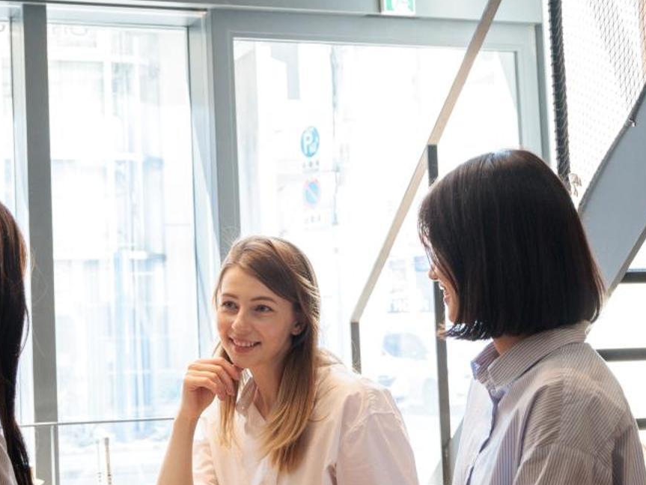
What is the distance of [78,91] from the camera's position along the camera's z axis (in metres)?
5.28

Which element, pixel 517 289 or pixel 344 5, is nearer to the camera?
pixel 517 289

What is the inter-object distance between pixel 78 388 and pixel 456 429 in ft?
5.45

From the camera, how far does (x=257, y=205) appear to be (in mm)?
5470

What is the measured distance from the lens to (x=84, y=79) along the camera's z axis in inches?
209

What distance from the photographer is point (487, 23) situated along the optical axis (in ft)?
12.4

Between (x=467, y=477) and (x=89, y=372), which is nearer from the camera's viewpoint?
(x=467, y=477)

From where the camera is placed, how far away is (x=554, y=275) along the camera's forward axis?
1.83m

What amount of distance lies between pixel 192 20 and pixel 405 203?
1749 mm

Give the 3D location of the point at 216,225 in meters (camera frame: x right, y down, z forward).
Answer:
(-0.44, -0.07, 5.32)

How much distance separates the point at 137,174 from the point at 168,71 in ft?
1.52

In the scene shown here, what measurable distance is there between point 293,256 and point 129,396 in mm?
2781

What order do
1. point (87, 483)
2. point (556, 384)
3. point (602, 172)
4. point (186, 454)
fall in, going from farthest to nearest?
point (87, 483) → point (602, 172) → point (186, 454) → point (556, 384)

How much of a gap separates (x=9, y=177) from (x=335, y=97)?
4.81 feet

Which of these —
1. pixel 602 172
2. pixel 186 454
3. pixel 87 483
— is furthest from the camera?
pixel 87 483

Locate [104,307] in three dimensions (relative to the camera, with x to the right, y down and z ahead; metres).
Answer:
(-0.88, 0.26, 5.23)

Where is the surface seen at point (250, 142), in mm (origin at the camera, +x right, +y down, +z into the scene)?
(-307, -423, 5488)

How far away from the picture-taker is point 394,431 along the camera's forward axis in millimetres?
2375

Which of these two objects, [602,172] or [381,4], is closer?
[602,172]

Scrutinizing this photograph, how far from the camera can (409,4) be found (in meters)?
5.67

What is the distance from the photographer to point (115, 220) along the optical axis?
5.29 meters

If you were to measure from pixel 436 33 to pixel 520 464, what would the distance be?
430 cm

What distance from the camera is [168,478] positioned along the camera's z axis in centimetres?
253
